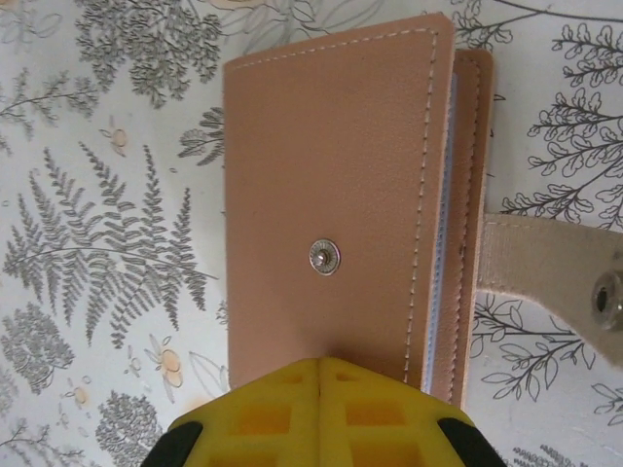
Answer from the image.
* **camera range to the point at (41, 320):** 0.213 m
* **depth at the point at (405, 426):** 0.062 m
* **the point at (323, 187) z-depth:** 0.091 m
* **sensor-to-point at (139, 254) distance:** 0.167 m
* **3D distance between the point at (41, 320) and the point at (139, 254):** 0.099 m
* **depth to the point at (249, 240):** 0.110 m
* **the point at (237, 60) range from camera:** 0.106 m
